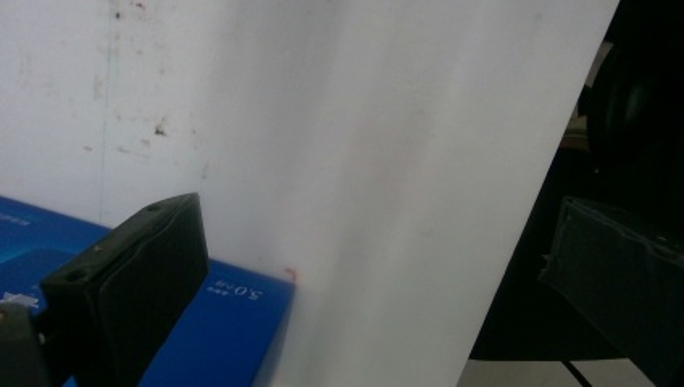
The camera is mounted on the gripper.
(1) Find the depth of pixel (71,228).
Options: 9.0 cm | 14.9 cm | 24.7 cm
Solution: 24.7 cm
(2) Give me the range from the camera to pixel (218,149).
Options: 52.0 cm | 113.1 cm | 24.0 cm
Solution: 24.0 cm
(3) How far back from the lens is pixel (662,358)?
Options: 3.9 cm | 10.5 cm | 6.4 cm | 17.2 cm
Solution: 6.4 cm
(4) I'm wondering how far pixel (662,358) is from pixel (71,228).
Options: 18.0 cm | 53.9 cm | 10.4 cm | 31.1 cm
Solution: 31.1 cm
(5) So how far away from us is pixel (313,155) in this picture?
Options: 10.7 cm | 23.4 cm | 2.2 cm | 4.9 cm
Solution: 23.4 cm
